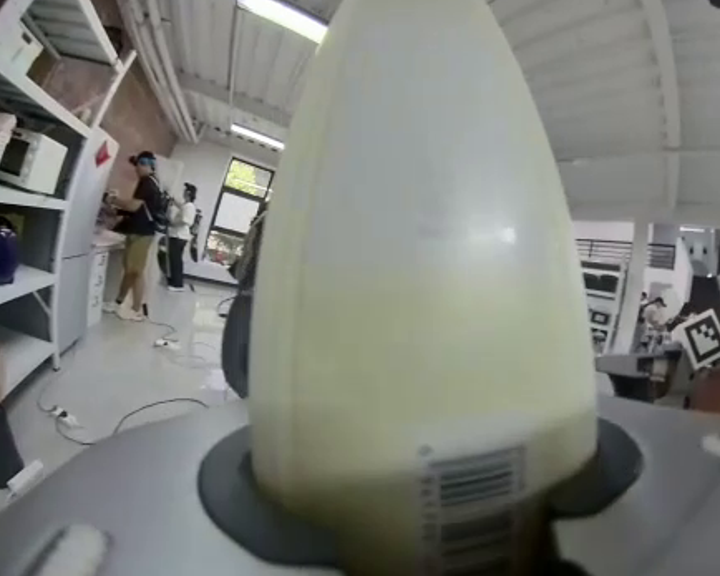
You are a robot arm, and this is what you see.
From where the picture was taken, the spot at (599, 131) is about 1.39 m away.
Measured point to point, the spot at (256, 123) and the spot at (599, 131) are 4.55 m apart.
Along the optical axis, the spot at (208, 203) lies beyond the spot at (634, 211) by 2.54 m.
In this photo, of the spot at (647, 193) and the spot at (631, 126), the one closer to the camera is the spot at (631, 126).
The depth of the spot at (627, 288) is 2.17 m.
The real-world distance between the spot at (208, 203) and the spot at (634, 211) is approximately 7.32 m.
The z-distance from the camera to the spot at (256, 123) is 3.42 m.
